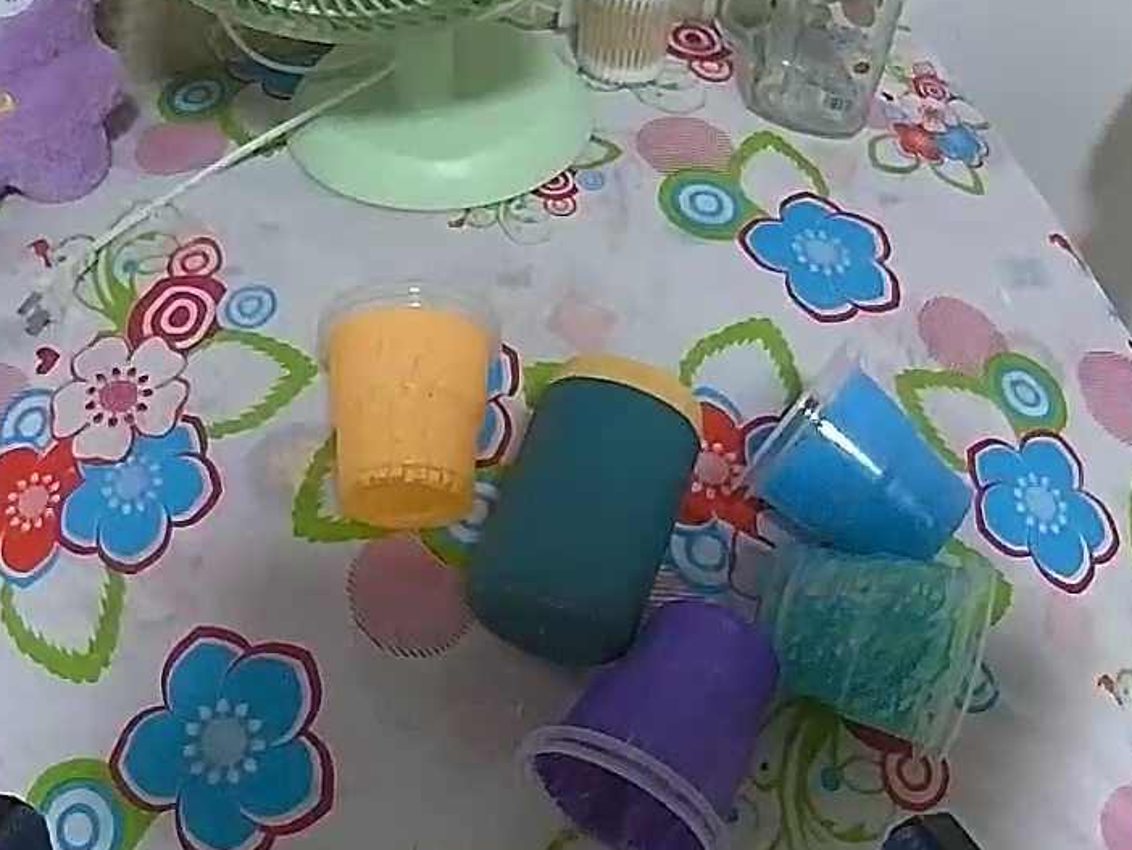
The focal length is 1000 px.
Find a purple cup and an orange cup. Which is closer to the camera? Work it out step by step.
Purple cup: at (661, 731), depth ≈ 29.8 cm
Orange cup: at (408, 413), depth ≈ 37.5 cm
Compare the depths: 29.8 < 37.5
Closer to the camera: purple cup
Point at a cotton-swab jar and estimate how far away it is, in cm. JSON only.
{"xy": [626, 18], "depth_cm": 52.3}
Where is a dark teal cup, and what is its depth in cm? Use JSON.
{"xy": [581, 513], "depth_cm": 35.5}
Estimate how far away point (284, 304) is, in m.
0.478
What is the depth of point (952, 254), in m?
0.491
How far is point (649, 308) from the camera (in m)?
0.470
